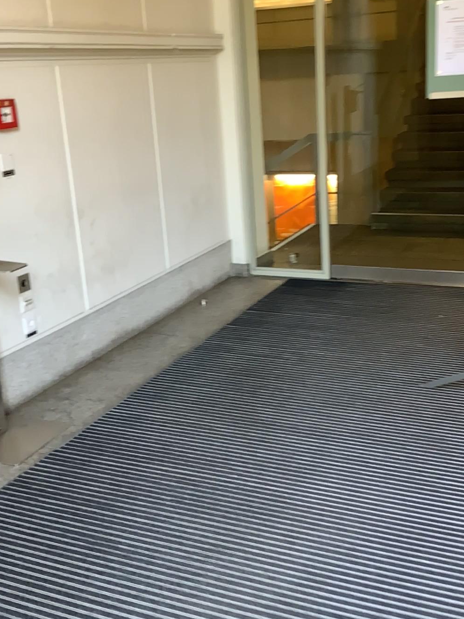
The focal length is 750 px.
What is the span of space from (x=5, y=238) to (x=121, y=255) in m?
0.96

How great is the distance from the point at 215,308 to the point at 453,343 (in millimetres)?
1565

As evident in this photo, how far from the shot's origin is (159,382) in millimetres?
3968

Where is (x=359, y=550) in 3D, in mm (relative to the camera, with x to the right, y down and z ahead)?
(424, 801, 2512)

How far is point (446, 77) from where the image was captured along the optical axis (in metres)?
3.07

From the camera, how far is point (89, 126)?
4.09 m

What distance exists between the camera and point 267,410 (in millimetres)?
3577

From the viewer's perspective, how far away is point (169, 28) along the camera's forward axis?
473 centimetres

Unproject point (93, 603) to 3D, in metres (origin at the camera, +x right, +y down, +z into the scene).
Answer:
(-0.43, 0.90, 2.36)

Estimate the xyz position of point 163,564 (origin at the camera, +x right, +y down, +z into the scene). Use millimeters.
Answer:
(-226, 840, 2516)

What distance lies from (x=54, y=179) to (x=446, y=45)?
204cm

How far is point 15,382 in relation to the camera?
380cm

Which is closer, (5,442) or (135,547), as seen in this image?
(135,547)

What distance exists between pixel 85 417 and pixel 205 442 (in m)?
0.66

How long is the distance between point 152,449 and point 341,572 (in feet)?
3.72

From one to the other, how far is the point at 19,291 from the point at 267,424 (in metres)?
1.39

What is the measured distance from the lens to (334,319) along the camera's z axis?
468cm

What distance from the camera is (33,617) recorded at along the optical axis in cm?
232

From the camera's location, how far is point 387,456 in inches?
121
